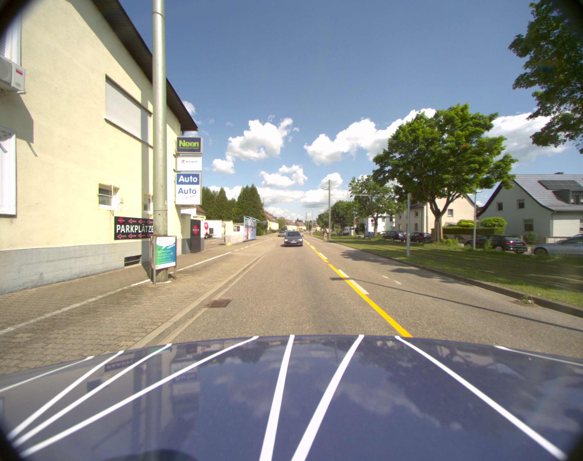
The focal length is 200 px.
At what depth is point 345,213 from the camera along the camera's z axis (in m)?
56.6

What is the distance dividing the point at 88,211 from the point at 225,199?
63.5m

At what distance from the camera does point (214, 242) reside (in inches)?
946

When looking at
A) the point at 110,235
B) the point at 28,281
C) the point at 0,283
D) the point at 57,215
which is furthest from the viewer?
the point at 110,235

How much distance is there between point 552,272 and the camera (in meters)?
8.41

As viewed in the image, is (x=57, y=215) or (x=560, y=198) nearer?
(x=57, y=215)

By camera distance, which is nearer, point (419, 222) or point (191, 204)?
point (191, 204)

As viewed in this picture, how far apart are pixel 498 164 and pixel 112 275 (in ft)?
93.8

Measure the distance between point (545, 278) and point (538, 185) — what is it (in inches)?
1166

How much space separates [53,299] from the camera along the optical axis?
14.8 feet

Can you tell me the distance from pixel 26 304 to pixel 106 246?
107 inches

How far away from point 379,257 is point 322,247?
6.94 meters

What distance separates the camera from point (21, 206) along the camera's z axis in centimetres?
457

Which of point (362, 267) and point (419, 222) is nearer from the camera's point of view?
point (362, 267)

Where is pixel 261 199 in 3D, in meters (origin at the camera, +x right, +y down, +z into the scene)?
(-8.53, -9.18, 56.50)

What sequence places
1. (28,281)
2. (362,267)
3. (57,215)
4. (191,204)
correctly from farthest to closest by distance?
(191,204)
(362,267)
(57,215)
(28,281)

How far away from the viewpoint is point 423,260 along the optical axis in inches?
443

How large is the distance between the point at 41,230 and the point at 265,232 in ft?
179

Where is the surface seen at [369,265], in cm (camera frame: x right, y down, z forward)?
(367, 153, 976)

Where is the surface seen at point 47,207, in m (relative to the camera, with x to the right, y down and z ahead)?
(-6.05, -0.62, 5.05)

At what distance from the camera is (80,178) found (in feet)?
19.1

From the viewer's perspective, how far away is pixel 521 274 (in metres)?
8.02

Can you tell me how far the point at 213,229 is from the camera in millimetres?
32285
